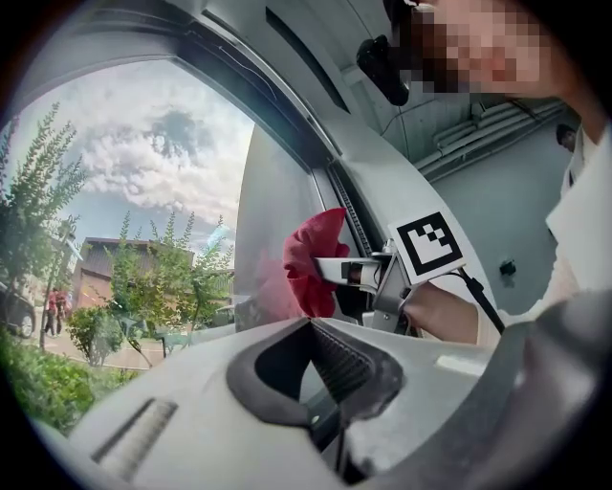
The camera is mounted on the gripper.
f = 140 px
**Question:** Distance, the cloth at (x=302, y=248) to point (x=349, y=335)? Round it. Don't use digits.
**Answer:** thirteen centimetres

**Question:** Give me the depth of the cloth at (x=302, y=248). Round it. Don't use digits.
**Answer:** twenty centimetres

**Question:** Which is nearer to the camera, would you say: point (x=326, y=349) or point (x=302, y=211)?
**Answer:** point (x=326, y=349)

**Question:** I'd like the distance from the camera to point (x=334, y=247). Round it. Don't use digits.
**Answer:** twenty-one centimetres

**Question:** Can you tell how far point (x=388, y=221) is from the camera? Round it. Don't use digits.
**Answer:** forty-one centimetres

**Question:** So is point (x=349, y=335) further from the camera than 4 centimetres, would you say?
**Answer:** yes

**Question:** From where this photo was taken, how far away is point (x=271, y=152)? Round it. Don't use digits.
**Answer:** one hundred sixteen centimetres

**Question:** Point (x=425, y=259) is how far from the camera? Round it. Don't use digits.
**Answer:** eleven centimetres

